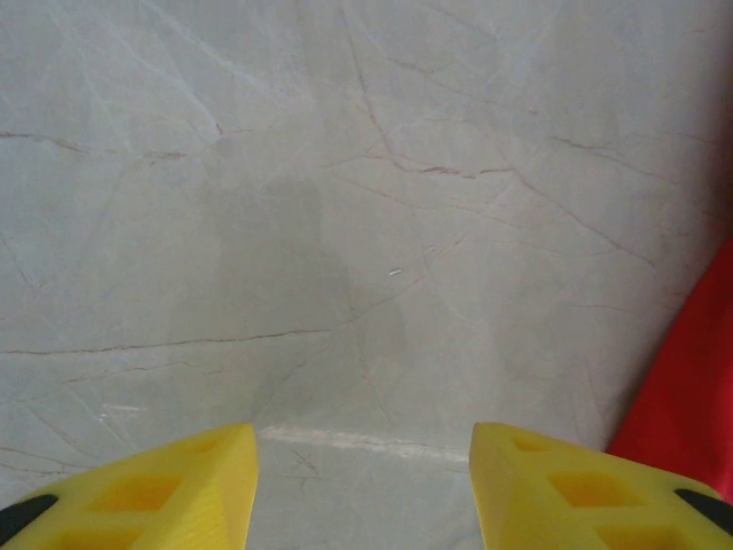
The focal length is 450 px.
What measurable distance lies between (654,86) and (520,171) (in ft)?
0.170

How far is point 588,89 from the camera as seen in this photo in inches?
5.21

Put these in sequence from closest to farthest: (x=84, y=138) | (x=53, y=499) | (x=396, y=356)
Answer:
1. (x=53, y=499)
2. (x=84, y=138)
3. (x=396, y=356)

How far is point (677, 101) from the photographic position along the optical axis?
0.139 m

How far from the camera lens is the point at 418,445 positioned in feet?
0.443

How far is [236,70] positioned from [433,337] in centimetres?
8.9

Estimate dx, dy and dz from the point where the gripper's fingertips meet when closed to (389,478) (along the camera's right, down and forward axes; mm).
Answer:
(8, 25, 42)

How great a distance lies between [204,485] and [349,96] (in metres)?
0.097

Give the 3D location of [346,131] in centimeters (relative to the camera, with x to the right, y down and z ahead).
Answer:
(-0.4, -3.9, 12.0)

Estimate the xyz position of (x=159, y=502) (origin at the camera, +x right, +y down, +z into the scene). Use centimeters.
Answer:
(-3.2, 3.7, 7.2)

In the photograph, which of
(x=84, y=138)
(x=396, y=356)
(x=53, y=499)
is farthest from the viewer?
(x=396, y=356)

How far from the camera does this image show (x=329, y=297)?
0.408 feet

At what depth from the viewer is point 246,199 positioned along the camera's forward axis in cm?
11.7

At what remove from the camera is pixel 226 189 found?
0.115 metres

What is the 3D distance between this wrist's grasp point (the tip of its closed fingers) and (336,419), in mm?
37

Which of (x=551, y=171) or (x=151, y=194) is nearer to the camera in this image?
(x=151, y=194)

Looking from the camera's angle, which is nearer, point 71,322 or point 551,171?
point 71,322

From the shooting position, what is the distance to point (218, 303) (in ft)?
0.389

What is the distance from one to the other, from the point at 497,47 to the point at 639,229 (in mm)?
72

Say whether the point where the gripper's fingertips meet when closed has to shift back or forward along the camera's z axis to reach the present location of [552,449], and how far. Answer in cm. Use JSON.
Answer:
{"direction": "back", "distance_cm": 1.7}

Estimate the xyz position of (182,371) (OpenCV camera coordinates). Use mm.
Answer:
(-47, 25, 119)

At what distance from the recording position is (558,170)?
5.26 inches

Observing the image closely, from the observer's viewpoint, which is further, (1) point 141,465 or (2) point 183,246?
(2) point 183,246

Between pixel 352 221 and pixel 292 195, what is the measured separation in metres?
0.017

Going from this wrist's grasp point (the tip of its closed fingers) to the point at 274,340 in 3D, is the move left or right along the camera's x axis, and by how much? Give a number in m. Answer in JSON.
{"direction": "left", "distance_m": 0.024}

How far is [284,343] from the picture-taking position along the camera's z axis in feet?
0.405

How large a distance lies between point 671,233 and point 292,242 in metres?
0.121
